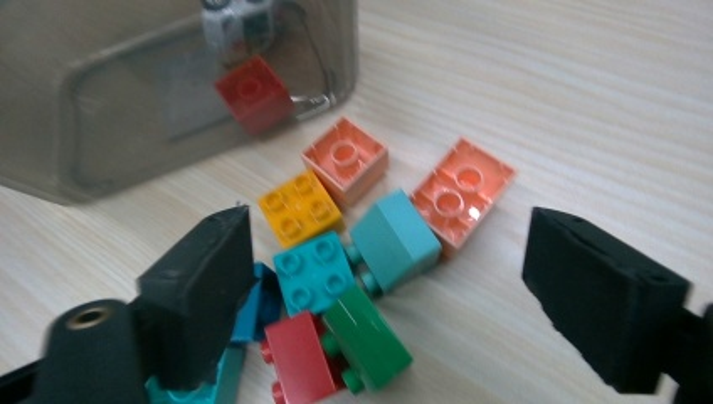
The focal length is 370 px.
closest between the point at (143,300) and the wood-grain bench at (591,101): The point at (143,300).
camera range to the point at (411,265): 14.8 cm.
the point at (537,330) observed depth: 15.9 cm.
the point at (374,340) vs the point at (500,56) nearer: The point at (374,340).
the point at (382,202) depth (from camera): 15.8 cm.
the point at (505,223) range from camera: 18.1 cm.
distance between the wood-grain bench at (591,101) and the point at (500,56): 5.9 cm.
